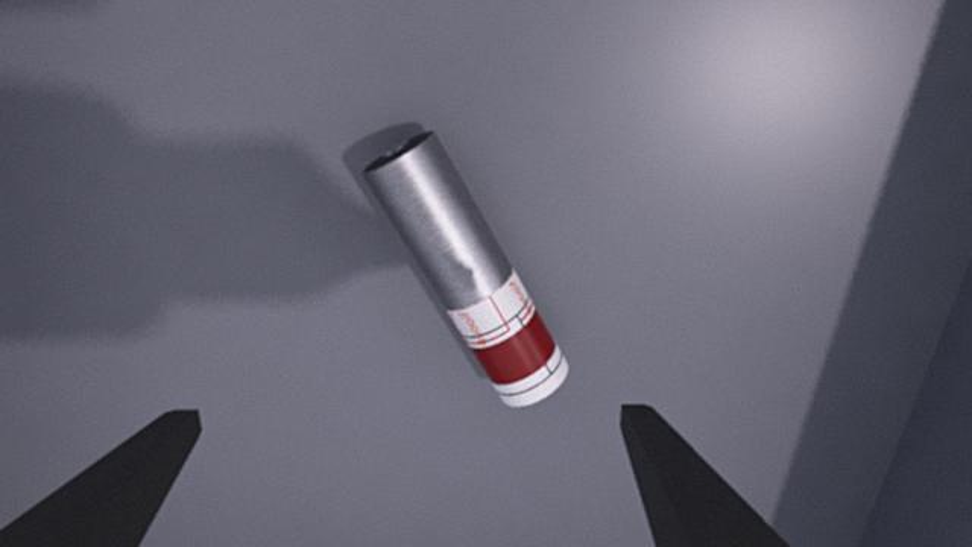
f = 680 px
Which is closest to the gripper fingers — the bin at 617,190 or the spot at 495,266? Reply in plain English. The spot at 495,266 is the closer one.
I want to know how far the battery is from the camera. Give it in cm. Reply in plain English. 14.7 cm or so.
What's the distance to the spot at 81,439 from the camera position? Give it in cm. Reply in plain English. Close to 18.3 cm.
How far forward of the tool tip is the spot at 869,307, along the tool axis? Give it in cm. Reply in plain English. 6.9 cm.
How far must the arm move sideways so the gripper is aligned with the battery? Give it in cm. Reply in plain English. Just about 0.8 cm right.
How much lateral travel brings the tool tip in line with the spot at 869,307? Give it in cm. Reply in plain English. Roughly 10.9 cm right for the spot at 869,307.
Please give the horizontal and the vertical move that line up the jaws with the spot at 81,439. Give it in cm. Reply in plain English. I'd say 9.7 cm left and 5.0 cm down.
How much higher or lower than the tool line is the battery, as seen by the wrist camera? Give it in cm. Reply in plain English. That's 0.6 cm up, gripper frame.
